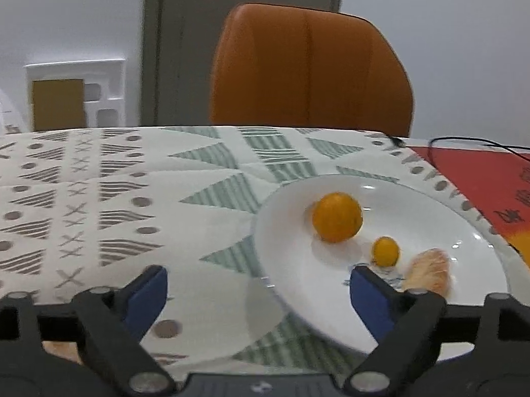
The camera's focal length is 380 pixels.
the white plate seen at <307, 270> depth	279 mm
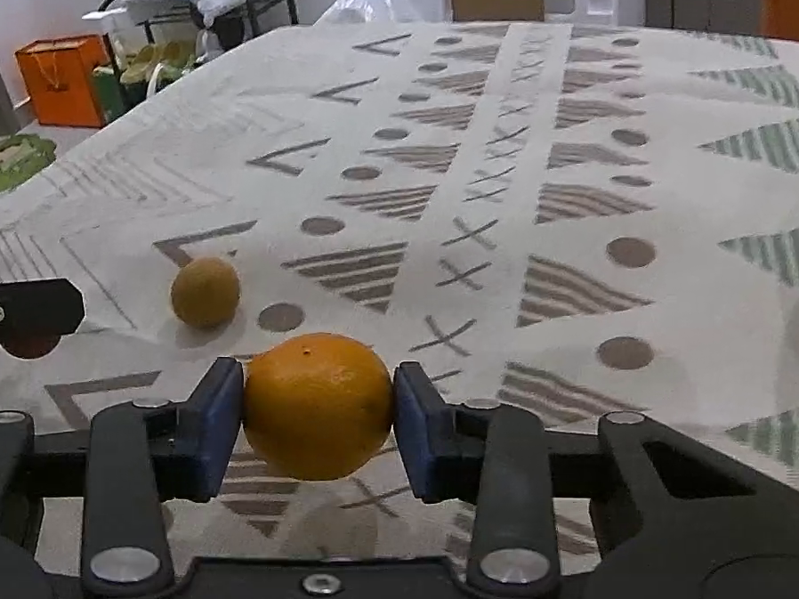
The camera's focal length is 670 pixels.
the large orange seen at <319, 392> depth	122 mm
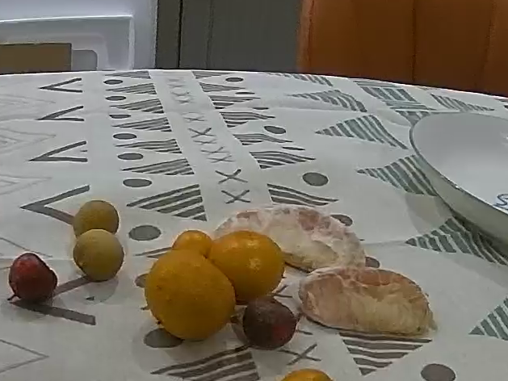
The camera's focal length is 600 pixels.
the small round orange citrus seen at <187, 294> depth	266 mm
